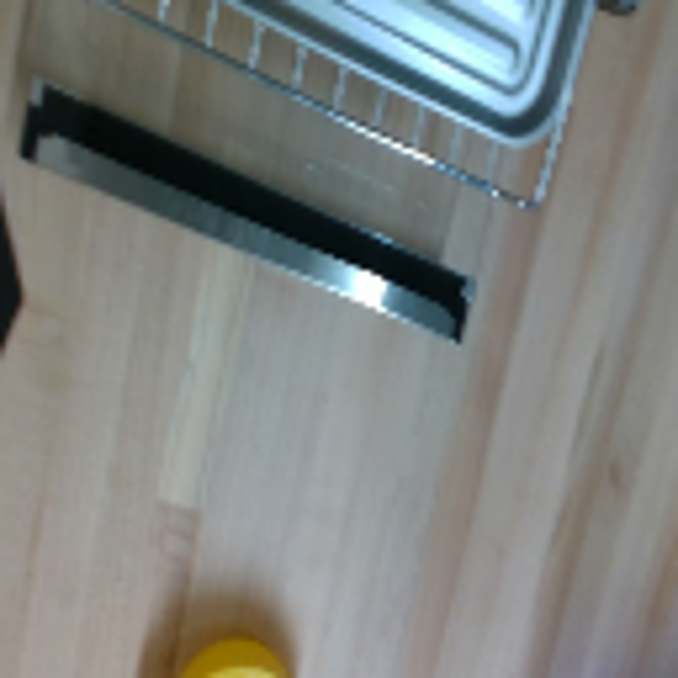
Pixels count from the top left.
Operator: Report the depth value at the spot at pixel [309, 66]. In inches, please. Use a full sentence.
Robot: The distance between the lens and the spot at pixel [309, 66] is 15.6 in.
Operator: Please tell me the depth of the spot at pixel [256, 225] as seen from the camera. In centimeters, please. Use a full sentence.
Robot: From the viewpoint of this photo, the spot at pixel [256, 225] is 40.9 cm away.
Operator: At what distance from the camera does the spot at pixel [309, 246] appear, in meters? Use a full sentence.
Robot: The estimated depth of the spot at pixel [309, 246] from the camera is 0.416 m.
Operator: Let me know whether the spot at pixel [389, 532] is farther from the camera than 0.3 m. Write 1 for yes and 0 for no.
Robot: 1
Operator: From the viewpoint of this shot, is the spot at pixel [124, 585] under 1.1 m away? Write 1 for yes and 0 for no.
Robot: 1
